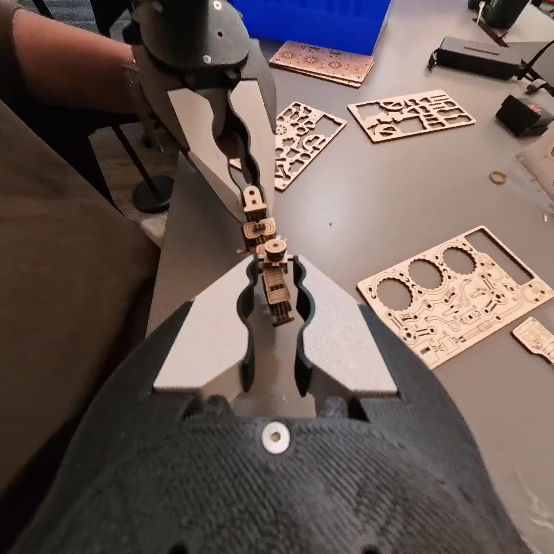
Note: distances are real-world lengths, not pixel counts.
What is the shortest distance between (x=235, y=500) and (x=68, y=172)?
1.102 ft

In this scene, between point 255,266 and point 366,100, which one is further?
point 366,100

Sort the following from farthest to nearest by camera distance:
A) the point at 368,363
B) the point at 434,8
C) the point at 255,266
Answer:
the point at 434,8
the point at 255,266
the point at 368,363

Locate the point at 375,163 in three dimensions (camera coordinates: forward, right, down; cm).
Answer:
(30.2, 12.8, -14.7)

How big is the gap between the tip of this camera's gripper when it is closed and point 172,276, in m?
0.127

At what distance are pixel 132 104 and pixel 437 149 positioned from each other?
0.381 meters

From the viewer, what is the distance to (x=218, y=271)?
23.0cm

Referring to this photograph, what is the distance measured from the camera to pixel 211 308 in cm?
9.0

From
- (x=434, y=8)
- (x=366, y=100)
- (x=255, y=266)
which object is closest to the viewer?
(x=255, y=266)

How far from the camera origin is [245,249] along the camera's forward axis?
0.587 ft

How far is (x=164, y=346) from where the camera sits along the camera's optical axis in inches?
2.94

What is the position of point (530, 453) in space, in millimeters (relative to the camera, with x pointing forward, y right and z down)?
(166, 181, 126)

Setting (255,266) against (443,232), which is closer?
(255,266)

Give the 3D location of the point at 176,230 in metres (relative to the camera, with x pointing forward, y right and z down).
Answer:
(0.252, -0.109, -0.051)

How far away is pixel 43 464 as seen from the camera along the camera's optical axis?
0.476 ft

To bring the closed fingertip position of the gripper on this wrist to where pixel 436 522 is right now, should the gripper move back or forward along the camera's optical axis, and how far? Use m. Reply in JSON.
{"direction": "back", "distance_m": 0.113}

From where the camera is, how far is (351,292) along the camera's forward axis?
0.728 feet

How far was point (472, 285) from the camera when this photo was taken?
0.223 m

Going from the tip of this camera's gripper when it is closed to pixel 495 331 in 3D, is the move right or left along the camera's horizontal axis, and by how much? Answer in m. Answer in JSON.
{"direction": "right", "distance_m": 0.191}

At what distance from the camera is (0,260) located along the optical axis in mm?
166

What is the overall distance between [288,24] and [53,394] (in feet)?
2.027

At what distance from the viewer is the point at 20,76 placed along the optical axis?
0.236m

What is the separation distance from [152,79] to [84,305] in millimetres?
176

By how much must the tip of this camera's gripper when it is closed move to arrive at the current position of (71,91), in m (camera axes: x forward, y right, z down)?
(0.095, -0.219, -0.183)

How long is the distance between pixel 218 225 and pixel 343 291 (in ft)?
0.630

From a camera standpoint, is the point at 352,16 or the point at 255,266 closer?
the point at 255,266
